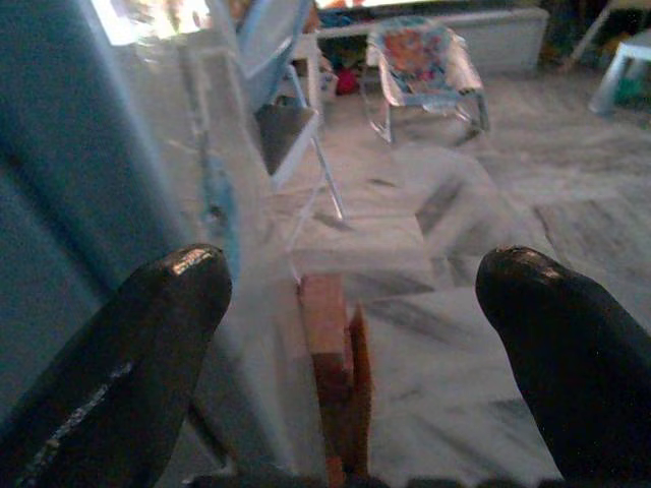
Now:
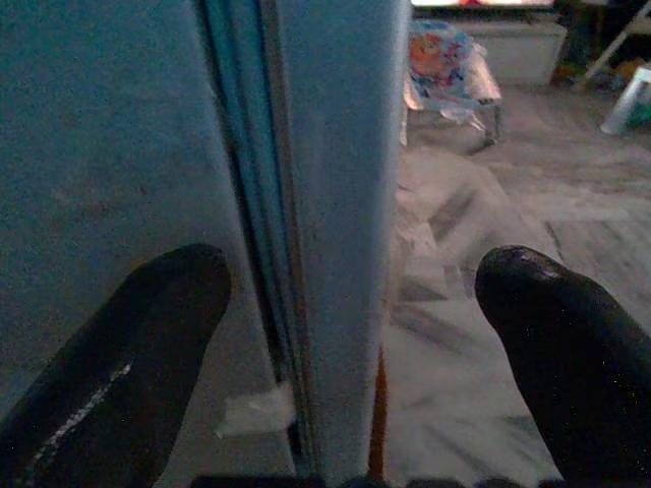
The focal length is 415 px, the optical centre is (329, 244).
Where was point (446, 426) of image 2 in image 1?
[436, 416]
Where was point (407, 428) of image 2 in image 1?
[397, 421]
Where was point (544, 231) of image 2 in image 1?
[532, 216]
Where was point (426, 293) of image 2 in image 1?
[414, 286]
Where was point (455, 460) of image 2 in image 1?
[446, 449]
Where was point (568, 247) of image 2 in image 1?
[556, 230]
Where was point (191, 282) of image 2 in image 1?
on the gripper
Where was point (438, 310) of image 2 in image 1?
[426, 302]
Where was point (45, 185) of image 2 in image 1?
out of view
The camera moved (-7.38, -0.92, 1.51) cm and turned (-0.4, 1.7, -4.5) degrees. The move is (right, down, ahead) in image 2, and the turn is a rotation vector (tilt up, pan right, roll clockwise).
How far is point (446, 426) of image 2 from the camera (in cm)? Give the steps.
Same point in image 1: (436, 416)
Lens distortion: small
Corrected for the turn = (436, 416) rotated by (0.4, -1.7, 4.5) degrees = (409, 419)
Disparity in x = 409 - 446 = -37 px
Pixels from centre = 409 - 329 = 80 px
Depth = (focal length * move right - pixels from centre * move ahead) / disparity = (415 * (-7.38) - 80 * 1.51) / (-37) = (-3062.7 - 120.8) / (-37) = -3183.5 / (-37) = 86.0 cm
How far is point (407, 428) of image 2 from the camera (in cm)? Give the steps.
Same point in image 1: (397, 421)
Lens distortion: small
Corrected for the turn = (397, 421) rotated by (0.4, -1.7, 4.5) degrees = (370, 421)
Disparity in x = 370 - 407 = -37 px
Pixels from centre = 370 - 329 = 41 px
Depth = (focal length * move right - pixels from centre * move ahead) / disparity = (415 * (-7.38) - 41 * 1.51) / (-37) = (-3062.7 - 61.91) / (-37) = -3124.61 / (-37) = 84.4 cm
